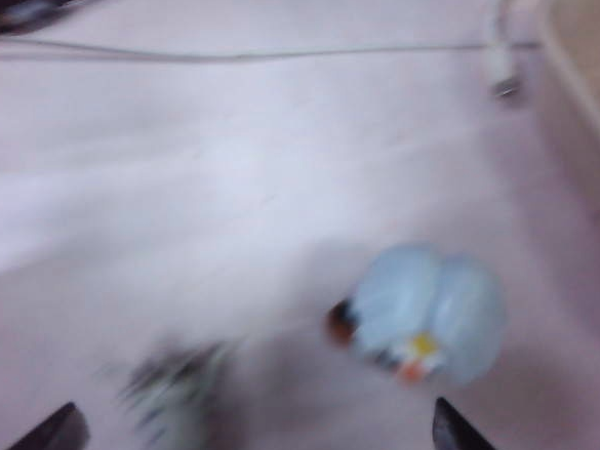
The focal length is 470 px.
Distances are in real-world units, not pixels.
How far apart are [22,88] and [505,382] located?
26.4 cm

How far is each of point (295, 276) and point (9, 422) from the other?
0.115 m

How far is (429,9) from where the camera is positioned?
0.263 meters

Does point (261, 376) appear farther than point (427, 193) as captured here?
No

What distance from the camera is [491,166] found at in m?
0.213

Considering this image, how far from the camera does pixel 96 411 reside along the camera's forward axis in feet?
0.549

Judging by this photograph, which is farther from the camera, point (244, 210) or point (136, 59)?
point (136, 59)

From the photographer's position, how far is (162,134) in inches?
8.94

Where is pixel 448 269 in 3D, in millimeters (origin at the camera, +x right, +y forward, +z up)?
(40, 126, -12)

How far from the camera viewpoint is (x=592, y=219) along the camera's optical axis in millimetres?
198

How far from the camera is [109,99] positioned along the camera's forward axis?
0.239m

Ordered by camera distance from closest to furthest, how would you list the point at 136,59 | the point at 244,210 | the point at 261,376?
1. the point at 261,376
2. the point at 244,210
3. the point at 136,59

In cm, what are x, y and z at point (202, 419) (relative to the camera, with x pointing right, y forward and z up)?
(-3.2, 15.2, -6.3)

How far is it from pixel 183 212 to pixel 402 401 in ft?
0.388

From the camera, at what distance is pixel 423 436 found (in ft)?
0.529

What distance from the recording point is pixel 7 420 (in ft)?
0.547

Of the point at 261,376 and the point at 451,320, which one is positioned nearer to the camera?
the point at 451,320

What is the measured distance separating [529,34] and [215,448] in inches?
9.91

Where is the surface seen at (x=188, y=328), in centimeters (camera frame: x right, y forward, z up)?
(-4.3, 18.1, -4.0)

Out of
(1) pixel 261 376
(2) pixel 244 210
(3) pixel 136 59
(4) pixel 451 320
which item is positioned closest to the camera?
(4) pixel 451 320

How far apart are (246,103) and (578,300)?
0.565 ft

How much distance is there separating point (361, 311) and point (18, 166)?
0.180 meters

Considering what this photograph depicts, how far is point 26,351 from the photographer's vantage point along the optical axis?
7.03 inches
